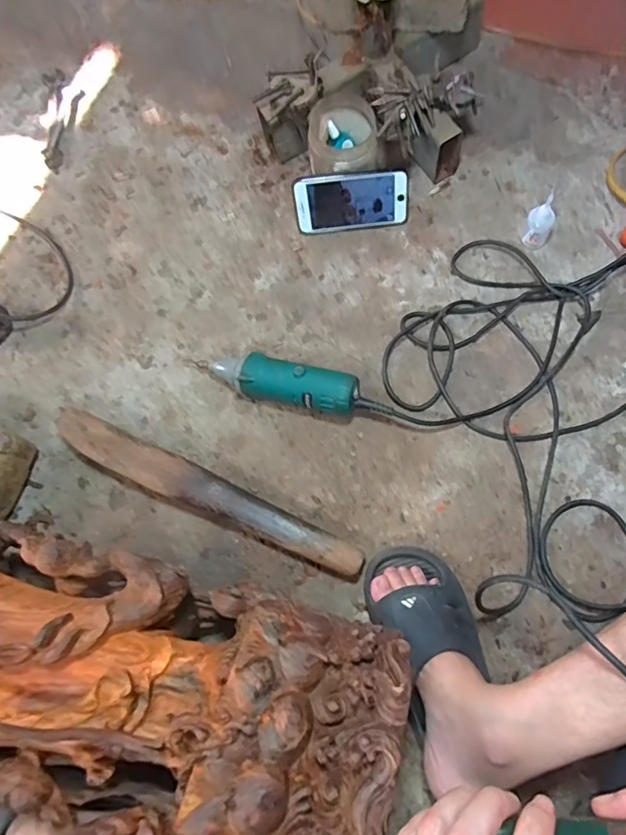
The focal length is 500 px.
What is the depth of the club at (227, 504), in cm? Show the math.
Edge pixels: (55, 423), (362, 569)
Actual size across the view ≈ 40.3 cm
Size in the image = √((362 - 55)² + (569 - 423)²) = 340 px
Depth = focal length · actual size / size in the image = 500 · 40.3 / 340 = 59.3 cm
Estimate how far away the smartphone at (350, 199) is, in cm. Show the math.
Edge pixels: (294, 206), (408, 193)
Actual size across the view ≈ 16.5 cm
Size in the image = √((408 - 294)² + (206 - 193)²) = 115 px
Depth = focal length · actual size / size in the image = 500 · 16.5 / 115 = 71.7 cm
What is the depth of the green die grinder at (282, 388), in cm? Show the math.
Edge pixels: (197, 366), (378, 403)
Actual size across the view ≈ 23.1 cm
Size in the image = √((378 - 197)² + (403 - 366)²) = 185 px
Depth = focal length · actual size / size in the image = 500 · 23.1 / 185 = 62.4 cm
